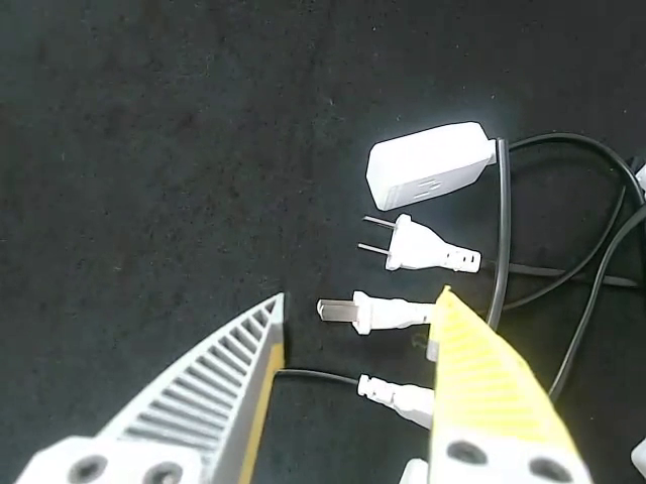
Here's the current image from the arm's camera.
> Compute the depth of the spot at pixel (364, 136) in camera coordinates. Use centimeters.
About 22.4 cm
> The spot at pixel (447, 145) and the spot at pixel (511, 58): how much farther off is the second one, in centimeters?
About 4.6 cm
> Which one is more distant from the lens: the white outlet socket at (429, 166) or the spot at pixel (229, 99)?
The spot at pixel (229, 99)
